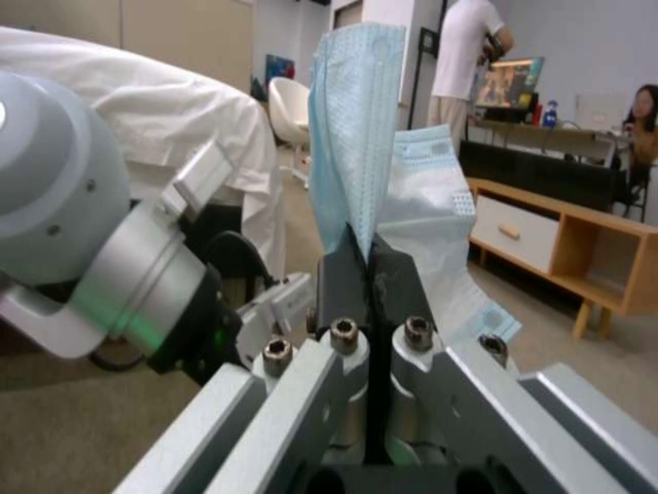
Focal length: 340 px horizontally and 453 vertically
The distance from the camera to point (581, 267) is 1563 millimeters.
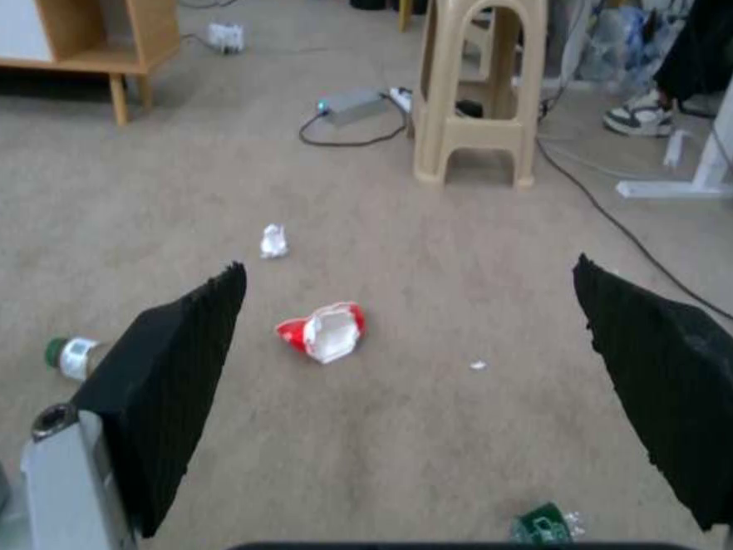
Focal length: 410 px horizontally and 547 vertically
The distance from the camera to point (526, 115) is 1145 millimeters.
